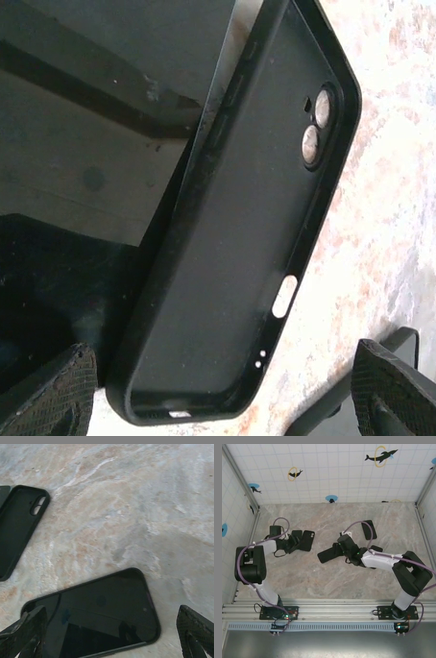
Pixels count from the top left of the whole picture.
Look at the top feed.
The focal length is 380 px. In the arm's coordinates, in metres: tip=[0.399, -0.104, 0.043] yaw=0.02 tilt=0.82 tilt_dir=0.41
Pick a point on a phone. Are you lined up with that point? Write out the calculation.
Phone: at (27, 183)
Going straight down, the gripper lands at: (160, 328)
Offset right in the image ~ -0.033 m
Offset up in the image ~ 0.046 m
Image right, in the arm's axes = (cos(yaw), sin(yaw)) = (cos(0.02), sin(0.02)) = (1.000, 0.020)
Image up, in the arm's axes = (-sin(yaw), cos(yaw)) = (-0.020, 1.000)
Move = offset right * image right + offset up * image up = -0.033 * (1.000, 0.020) + 0.046 * (-0.020, 1.000) = (-0.034, 0.045) m
Goal = tip + move = (0.399, -0.104) + (-0.034, 0.045) = (0.365, -0.059) m
Distance to move = sqrt((-0.034)**2 + 0.045**2) = 0.056 m
Lined up (within 0.02 m)? 0.056 >= 0.02, so no
